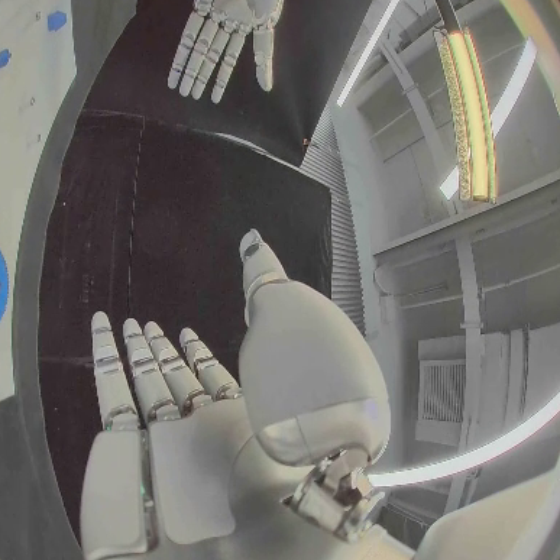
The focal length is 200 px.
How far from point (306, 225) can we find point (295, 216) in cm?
7.7

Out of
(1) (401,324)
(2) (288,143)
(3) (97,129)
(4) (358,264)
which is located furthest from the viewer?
(1) (401,324)

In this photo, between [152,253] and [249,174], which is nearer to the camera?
[152,253]

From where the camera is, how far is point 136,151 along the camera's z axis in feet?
1.940

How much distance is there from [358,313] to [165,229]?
138.2 centimetres

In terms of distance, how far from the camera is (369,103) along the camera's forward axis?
7.622 ft

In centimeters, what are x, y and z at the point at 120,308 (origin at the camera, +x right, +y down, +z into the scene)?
(-54.2, 8.1, 52.3)

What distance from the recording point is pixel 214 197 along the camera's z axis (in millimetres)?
777

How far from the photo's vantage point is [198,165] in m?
0.745

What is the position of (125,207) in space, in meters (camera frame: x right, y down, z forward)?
(-0.570, -0.223, 0.562)

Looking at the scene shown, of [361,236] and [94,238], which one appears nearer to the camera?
[94,238]

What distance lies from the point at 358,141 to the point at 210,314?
2.337m

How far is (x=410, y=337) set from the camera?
198.7cm

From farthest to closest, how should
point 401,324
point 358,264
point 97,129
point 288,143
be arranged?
1. point 401,324
2. point 358,264
3. point 288,143
4. point 97,129

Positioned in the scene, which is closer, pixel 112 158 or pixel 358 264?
pixel 112 158

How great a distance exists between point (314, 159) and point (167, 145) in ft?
3.544

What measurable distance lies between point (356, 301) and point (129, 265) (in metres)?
1.475

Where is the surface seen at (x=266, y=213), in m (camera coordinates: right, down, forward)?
(-0.060, -0.258, 0.925)

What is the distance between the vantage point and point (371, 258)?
1.729 metres

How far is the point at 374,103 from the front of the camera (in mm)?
2278

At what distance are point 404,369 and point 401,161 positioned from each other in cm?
210.2

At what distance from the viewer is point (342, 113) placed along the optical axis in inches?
77.48

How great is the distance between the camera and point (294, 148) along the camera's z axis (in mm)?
1131
